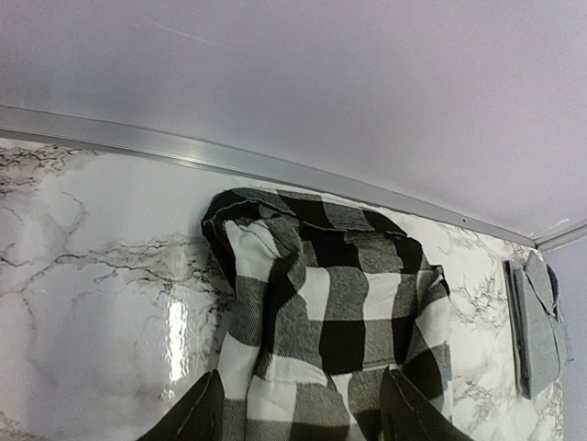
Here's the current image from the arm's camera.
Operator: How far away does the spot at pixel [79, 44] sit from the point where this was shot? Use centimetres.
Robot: Close to 13 centimetres.
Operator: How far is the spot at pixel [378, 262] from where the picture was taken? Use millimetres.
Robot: Looks like 241 millimetres.
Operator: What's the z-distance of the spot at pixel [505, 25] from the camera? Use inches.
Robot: It's roughly 5 inches from the lens.
